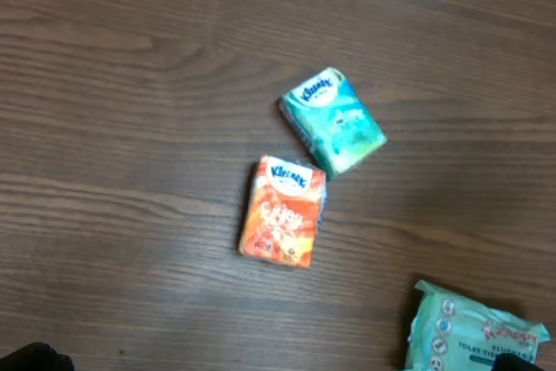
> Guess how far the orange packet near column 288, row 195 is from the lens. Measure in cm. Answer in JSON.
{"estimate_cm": 32}
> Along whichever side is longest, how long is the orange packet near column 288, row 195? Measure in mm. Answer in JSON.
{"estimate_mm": 71}
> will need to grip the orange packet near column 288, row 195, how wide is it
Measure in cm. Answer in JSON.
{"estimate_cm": 5}
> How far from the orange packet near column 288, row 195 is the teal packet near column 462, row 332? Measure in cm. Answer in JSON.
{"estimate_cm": 17}
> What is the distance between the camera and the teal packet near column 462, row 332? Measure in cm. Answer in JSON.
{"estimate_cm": 34}
